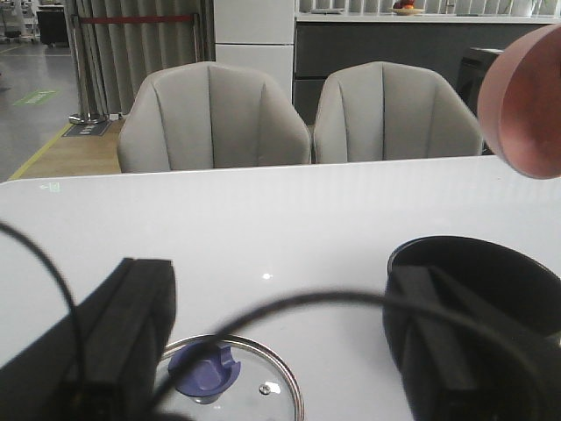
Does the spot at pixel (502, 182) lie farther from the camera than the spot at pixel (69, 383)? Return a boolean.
True
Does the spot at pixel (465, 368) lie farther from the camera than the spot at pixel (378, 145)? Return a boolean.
False
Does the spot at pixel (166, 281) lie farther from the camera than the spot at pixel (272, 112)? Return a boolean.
False
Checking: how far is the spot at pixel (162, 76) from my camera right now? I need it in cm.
108.8
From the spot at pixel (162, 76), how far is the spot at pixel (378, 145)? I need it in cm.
61.6
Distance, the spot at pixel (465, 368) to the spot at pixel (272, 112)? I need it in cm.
105.9
